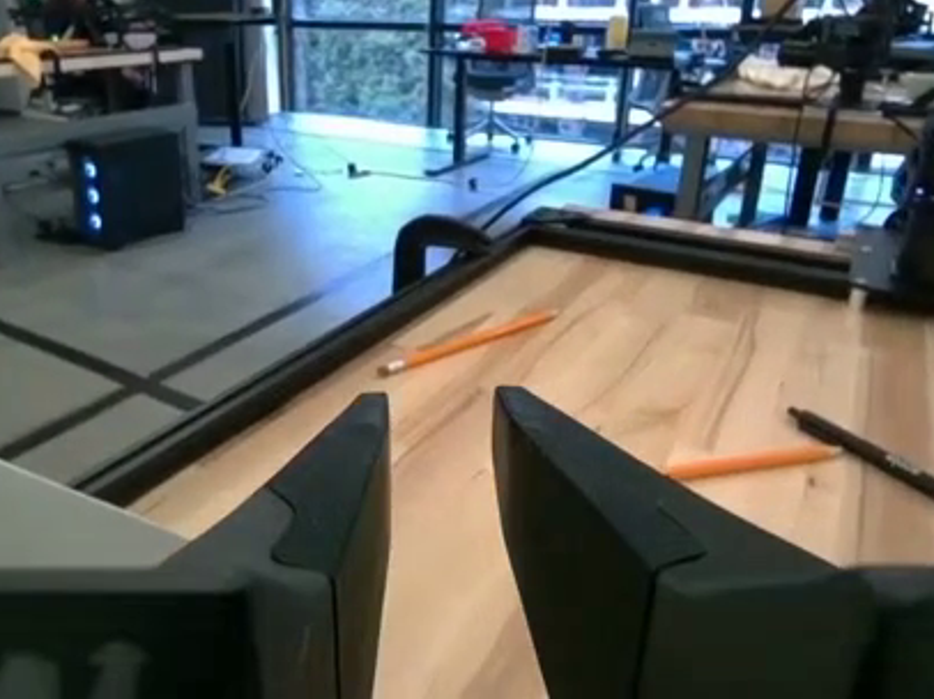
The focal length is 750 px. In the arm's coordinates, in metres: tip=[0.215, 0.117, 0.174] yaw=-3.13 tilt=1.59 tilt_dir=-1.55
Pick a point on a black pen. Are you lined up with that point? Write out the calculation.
Black pen: pixel (817, 426)
Spot straight below the gripper: below the picture
Gap right in the picture: about 0.265 m
Gap up in the picture: about 0.305 m
Picture right, in the arm's axes = (cos(yaw), sin(yaw)) = (cos(-3.13), sin(-3.13)) = (-1.000, -0.012)
Picture up, in the arm's axes = (-sin(yaw), cos(yaw)) = (0.012, -1.000)
Move = gap right * picture right + gap up * picture up = 0.265 * (-1.000, -0.012) + 0.305 * (0.012, -1.000) = (-0.261, -0.308) m
Goal = tip + move = (0.215, 0.117) + (-0.261, -0.308) = (-0.046, -0.191) m
Length of the move = sqrt((-0.261)^2 + (-0.308)^2) = 0.404 m
Lined up (within 0.02 m)? 0.404 >= 0.02, so no
